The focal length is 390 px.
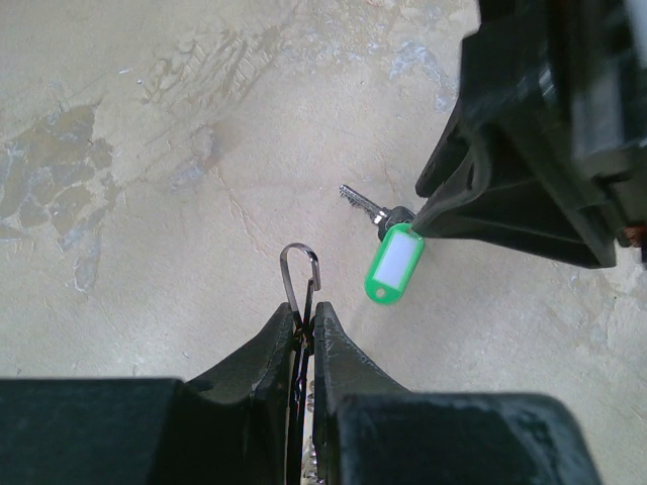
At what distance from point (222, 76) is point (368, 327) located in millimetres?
180

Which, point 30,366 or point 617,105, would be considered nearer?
point 617,105

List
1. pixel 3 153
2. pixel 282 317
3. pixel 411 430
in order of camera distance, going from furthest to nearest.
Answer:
pixel 3 153 → pixel 282 317 → pixel 411 430

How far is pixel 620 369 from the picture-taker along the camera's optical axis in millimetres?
218

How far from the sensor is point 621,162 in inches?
2.74

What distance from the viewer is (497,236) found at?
0.539 feet

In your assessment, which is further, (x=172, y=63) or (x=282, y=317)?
(x=172, y=63)

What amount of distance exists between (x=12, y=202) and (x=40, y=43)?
0.106m

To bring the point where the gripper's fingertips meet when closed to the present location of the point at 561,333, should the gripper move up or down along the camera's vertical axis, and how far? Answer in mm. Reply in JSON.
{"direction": "down", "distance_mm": 25}

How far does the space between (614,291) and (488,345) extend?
0.082m

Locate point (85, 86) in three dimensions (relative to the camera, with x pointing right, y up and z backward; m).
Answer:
(-0.153, 0.101, -0.245)

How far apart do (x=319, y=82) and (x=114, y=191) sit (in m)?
0.142

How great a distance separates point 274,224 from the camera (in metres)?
0.230

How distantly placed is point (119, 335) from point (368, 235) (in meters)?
0.150

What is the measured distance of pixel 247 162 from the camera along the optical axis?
0.237 m

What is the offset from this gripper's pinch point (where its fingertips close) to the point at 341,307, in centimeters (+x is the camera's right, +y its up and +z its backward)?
(1.5, -1.0, -7.4)

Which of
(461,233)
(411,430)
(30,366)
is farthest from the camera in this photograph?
(30,366)

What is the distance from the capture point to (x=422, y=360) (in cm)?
21.7

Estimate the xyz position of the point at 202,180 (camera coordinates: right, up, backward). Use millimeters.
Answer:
(-75, 39, -235)

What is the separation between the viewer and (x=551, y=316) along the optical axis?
22.3 cm

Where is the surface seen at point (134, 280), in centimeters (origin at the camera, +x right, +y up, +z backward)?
(-11.0, -2.0, -22.2)

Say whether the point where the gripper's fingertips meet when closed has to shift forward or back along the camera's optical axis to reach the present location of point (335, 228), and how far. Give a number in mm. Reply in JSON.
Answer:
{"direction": "forward", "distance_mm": 82}

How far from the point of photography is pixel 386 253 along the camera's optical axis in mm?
224

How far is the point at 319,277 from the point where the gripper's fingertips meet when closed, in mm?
75

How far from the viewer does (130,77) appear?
247 mm

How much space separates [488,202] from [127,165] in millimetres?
205

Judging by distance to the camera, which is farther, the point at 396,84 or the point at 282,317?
the point at 396,84
